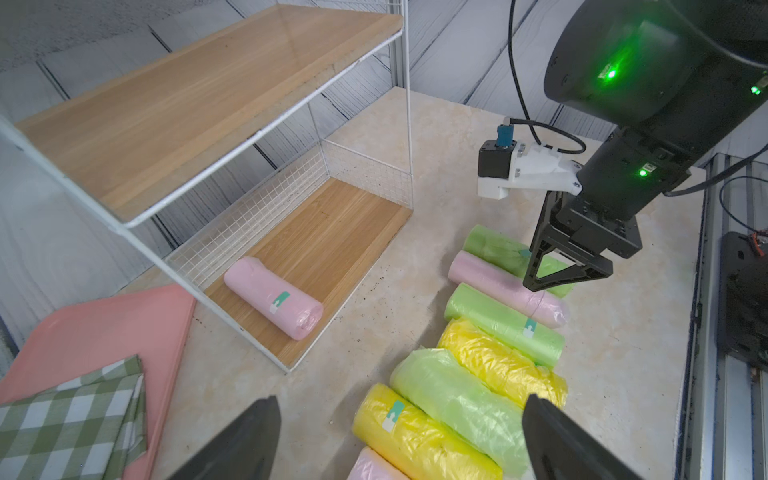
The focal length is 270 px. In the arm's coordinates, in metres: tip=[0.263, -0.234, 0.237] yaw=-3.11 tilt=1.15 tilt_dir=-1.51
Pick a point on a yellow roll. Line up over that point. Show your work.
Yellow roll: pixel (415, 432)
Going straight down, the gripper lands at: (408, 453)
Offset right in the image ~ 0.006 m
Offset up in the image ~ 0.015 m
Image right, in the arm's axes = (cos(yaw), sin(yaw)) = (cos(-3.11), sin(-3.11)) = (-1.000, -0.032)
Image up, in the arm's axes = (-sin(yaw), cos(yaw)) = (0.032, -1.000)
Move = offset right * image right + offset up * image up = 0.006 * (-1.000, -0.032) + 0.015 * (0.032, -1.000) = (-0.006, -0.015) m
New position = tip + move = (0.263, -0.234) + (-0.006, -0.015) = (0.257, -0.249) m
Distance to move = sqrt((-0.006)**2 + (-0.015)**2) = 0.016 m
Lined up before the move (within 0.02 m)? 0.016 < 0.02, so yes
